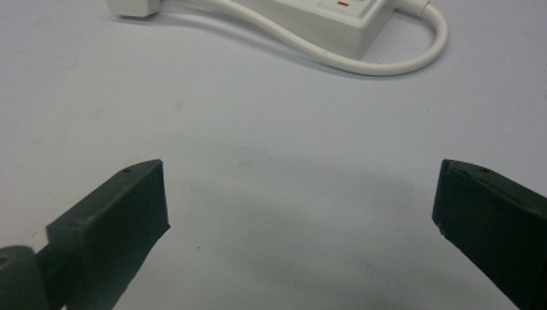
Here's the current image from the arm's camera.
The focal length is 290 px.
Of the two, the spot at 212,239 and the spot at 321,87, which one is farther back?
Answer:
The spot at 321,87.
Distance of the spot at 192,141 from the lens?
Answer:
15.5 centimetres.
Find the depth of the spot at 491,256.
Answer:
7.4 centimetres.
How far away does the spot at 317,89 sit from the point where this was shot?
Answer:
17.2 centimetres.
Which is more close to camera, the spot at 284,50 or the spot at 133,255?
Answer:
The spot at 133,255.
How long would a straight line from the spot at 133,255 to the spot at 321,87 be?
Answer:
13.5 centimetres.
